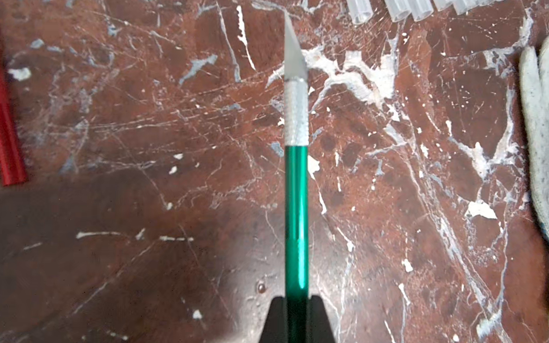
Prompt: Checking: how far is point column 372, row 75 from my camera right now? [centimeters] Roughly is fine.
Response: 17

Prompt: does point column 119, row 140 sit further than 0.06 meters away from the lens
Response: Yes

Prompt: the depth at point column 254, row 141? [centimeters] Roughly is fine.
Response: 15

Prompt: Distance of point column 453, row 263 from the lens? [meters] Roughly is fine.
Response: 0.18

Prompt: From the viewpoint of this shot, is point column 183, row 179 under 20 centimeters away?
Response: Yes

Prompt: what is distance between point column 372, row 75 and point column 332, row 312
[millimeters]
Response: 127

